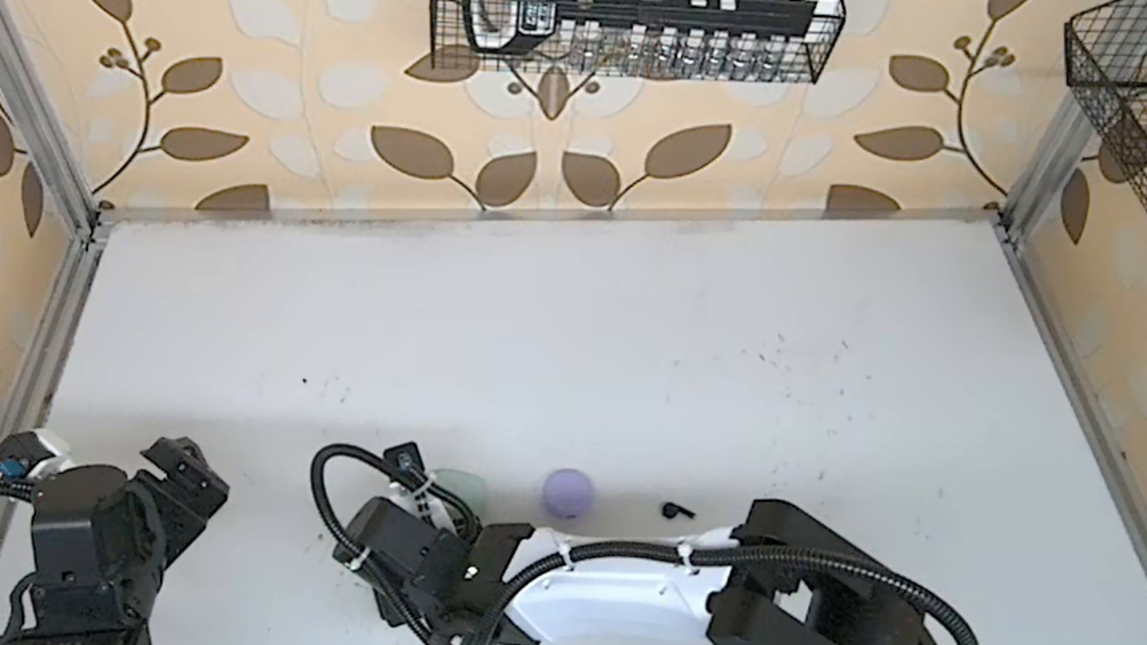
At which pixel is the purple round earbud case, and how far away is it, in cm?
(566, 493), 97.3 cm
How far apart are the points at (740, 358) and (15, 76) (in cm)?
85.8
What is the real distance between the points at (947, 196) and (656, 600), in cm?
89.0
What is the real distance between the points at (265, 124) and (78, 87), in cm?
21.5
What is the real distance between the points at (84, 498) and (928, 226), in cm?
103.3
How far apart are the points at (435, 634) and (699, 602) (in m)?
0.240
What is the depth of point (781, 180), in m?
1.223
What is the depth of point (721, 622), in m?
0.519
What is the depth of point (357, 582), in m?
0.721
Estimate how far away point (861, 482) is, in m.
0.998
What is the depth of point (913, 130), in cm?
116.0
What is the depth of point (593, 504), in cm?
98.0
